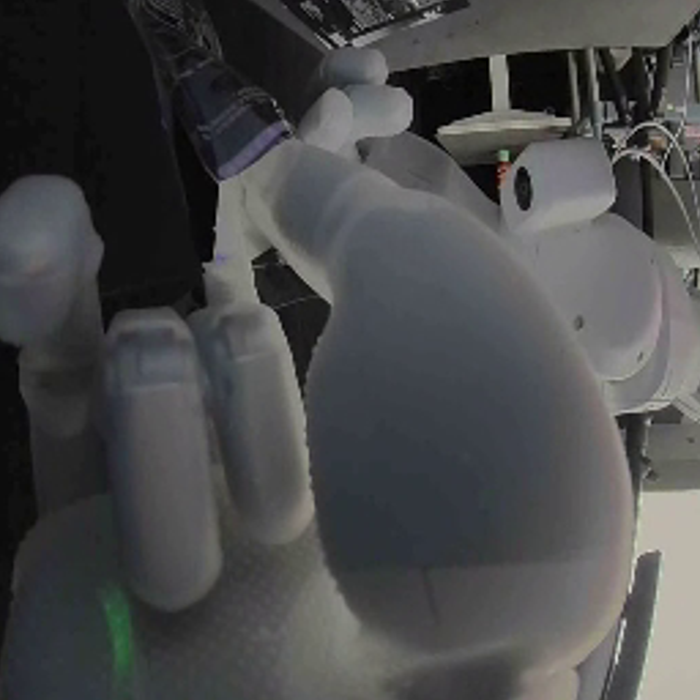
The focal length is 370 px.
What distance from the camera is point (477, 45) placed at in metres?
0.505

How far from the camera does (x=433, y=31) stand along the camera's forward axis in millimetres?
468

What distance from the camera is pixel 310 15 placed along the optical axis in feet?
1.272

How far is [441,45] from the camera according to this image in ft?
1.670

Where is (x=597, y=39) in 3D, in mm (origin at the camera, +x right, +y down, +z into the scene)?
(424, -385, 438)

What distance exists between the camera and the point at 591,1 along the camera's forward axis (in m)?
0.343

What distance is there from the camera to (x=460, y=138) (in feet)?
4.989

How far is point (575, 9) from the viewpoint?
0.371m

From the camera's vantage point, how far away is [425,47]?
0.519m

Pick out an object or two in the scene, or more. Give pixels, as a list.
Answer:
- thin clear strip (231,118)
